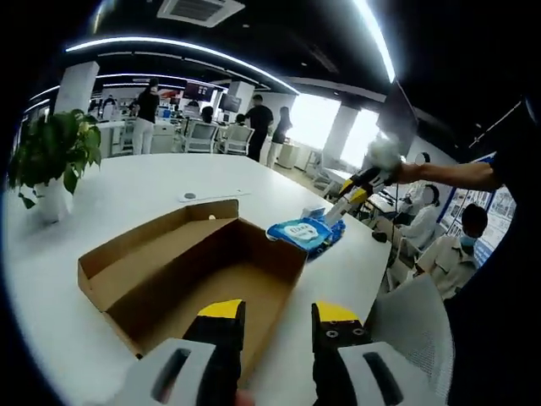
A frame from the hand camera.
The camera sees the spot at (298,116) at a depth of 4.49 m.
The distance between the lens and the spot at (292,170) is 4.50 m.
Between the spot at (311,362) and the spot at (320,222), the more distant from the lens is the spot at (320,222).
As far as I can tell, the spot at (336,293) is 0.37 m from the camera.
The range from the camera to the spot at (237,90) is 4.29 m.
